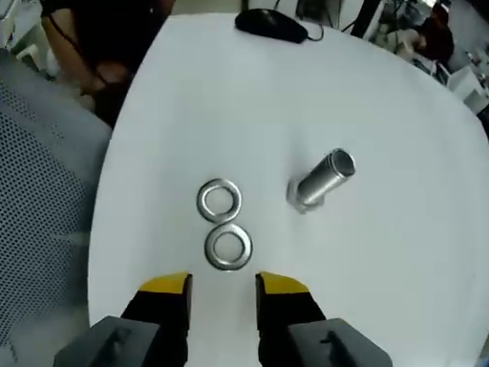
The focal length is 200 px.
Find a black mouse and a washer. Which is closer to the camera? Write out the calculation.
Black mouse: at (262, 22), depth ≈ 22.2 cm
Washer: at (227, 266), depth ≈ 14.5 cm
Comparison: 14.5 < 22.2
Closer to the camera: washer
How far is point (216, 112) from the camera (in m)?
0.19
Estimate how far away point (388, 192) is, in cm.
15.6
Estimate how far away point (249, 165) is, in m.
0.17
